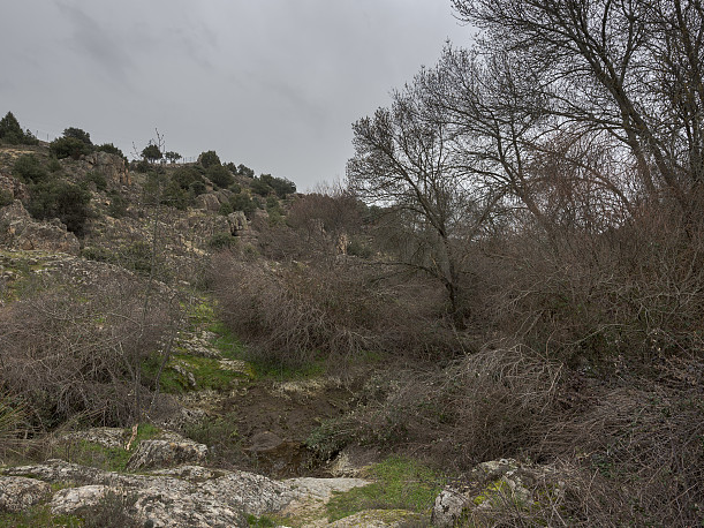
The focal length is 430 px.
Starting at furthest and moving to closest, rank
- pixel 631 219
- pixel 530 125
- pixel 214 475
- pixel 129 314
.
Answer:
pixel 530 125
pixel 129 314
pixel 631 219
pixel 214 475

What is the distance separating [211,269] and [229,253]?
5.21 feet

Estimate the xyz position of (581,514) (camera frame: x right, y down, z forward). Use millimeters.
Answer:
(1460, 1611, 2891)

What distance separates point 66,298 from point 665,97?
10830 mm

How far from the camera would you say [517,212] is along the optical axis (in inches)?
302

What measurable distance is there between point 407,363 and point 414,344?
1.04 m

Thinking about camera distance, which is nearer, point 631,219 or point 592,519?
point 592,519

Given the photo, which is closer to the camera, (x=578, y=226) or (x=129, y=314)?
(x=578, y=226)

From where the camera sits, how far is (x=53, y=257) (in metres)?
12.5

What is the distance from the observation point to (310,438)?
24.2ft

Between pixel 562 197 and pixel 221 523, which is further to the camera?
pixel 562 197

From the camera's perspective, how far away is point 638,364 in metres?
5.09

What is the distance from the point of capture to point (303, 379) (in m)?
10.4

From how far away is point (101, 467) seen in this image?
13.6ft

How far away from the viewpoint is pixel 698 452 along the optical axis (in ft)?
9.94

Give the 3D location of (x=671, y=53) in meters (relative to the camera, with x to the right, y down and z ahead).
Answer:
(5.02, -3.33, 7.25)

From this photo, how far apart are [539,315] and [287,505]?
13.3ft

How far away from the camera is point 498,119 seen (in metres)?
10.3

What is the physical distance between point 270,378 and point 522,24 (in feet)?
30.9

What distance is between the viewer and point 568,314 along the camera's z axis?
6012mm

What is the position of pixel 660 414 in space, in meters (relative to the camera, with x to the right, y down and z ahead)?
(2.34, 1.15, 3.49)

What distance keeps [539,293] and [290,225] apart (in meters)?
20.6

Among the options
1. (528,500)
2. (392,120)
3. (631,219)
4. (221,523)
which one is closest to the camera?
(221,523)
